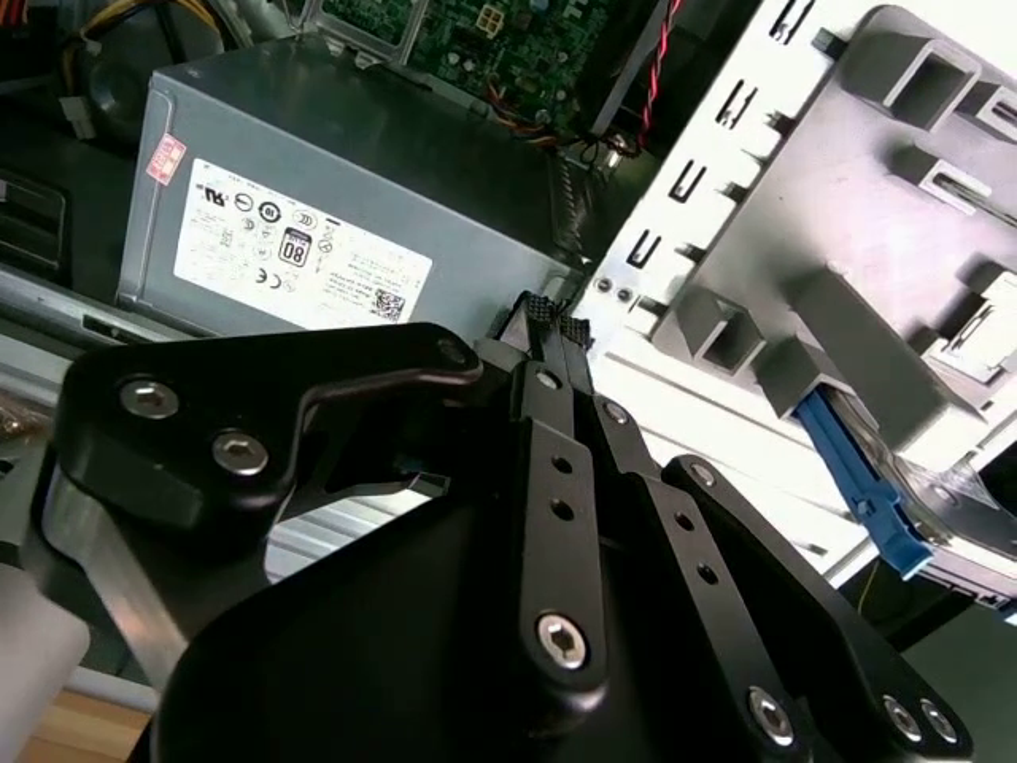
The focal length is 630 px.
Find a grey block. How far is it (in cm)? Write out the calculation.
Pixel: (916, 78)
Edge pixels: (864, 46), (960, 103)
Size in pixels = √((960 - 864)² + (103 - 46)²) = 112 px
Real size ≈ 5.3 cm
Distance from the camera = focal length · real size / size in pixels = 630 · 5.3 / 112 = 29.8 cm
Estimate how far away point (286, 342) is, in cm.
9.4
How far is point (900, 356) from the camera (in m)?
0.280
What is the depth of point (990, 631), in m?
1.572
